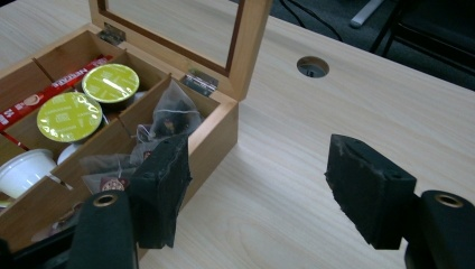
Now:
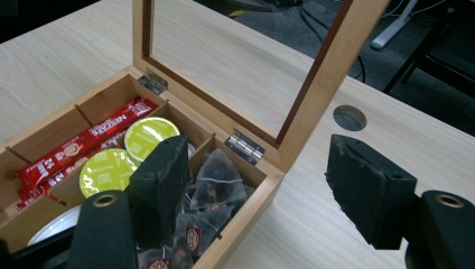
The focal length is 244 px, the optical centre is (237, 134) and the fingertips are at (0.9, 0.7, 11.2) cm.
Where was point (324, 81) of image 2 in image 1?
out of view
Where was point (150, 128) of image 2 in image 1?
[108, 72]
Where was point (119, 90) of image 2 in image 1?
[79, 47]
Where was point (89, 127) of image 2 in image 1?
[50, 83]
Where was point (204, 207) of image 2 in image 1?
[162, 139]
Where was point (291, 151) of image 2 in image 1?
[240, 76]
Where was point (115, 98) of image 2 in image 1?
[77, 55]
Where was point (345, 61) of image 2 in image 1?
out of view
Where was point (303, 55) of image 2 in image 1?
out of view
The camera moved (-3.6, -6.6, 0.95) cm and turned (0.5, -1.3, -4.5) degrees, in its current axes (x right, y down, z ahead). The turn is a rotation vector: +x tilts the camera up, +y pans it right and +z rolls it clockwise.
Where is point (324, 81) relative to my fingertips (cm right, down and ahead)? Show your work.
Same point in image 1: out of view, so can't triangulate
Depth by eye: about 17.5 cm
Right of the camera = (x - centre x) * depth / focal length = (324 - 237) * 17.5 / 244 = 6.2 cm
Down from the camera = (y - centre y) * depth / focal length = (81 - 134) * 17.5 / 244 = -3.8 cm
Offset = (right, down, depth) - fingertips = (6.2, -3.8, 17.5) - (0.9, 0.7, 11.2) = (5.3, -4.5, 6.3) cm
Would closing now pinch that exact spot? no
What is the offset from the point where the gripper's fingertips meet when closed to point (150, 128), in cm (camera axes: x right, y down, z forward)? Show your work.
Same point in image 1: (108, 72)
Lens distortion: small
Corrected for the turn = (108, 72) rotated by (-0.5, 1.3, 4.5) degrees = (120, 65)
Parallax in y = 65 - 128 = -63 px
Pixels from centre = 65 - 134 = -69 px
Depth = (focal length * move down - pixels from centre * move ahead) / parallax = (244 * (-6.6) - (-69) * 0.95) / (-63) = (-1610.4 - (-65.55)) / (-63) = -1544.85 / (-63) = 24.5 cm
Right of the camera = (x - centre x) * depth / focal length = (150 - 237) * 24.5 / 244 = -8.7 cm
Down from the camera = (y - centre y) * depth / focal length = (128 - 134) * 24.5 / 244 = -0.6 cm
Offset = (right, down, depth) - fingertips = (-8.7, -0.6, 24.5) - (0.9, 0.7, 11.2) = (-9.6, -1.3, 13.3) cm
Would closing now pinch that exact spot? no
